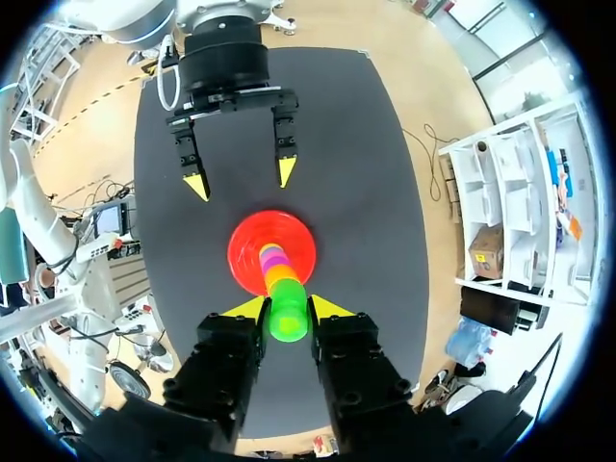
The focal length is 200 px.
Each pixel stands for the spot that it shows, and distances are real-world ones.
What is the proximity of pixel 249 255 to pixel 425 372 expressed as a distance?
2.068 metres

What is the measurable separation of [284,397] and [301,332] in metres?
0.485

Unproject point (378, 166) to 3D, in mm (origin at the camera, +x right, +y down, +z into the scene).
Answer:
(186, -130, 418)

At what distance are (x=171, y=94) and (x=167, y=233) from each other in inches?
13.48

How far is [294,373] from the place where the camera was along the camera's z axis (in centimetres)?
39.5

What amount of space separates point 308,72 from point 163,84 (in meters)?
0.381

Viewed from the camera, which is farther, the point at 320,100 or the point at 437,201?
the point at 437,201

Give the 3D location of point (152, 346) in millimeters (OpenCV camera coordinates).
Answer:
(-954, 815, 917)

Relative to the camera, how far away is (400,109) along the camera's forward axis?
118.2cm

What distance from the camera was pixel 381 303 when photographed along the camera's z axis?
42.1 centimetres

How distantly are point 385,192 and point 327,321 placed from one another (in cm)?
39.9

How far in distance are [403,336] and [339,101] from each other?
618mm

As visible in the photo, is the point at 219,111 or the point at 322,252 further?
the point at 322,252

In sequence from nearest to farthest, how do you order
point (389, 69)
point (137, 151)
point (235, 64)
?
point (235, 64) < point (137, 151) < point (389, 69)

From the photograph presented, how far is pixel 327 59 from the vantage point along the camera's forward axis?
1.319 feet

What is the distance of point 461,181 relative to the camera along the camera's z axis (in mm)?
1062

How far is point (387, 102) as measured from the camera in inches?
16.53

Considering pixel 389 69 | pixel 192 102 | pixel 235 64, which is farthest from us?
pixel 389 69

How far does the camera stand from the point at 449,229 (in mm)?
1229

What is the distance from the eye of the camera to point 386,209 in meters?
0.421

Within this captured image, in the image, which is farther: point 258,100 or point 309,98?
point 309,98

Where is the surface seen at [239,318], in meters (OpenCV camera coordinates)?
(-0.027, 0.045, 0.089)

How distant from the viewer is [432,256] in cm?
121.1
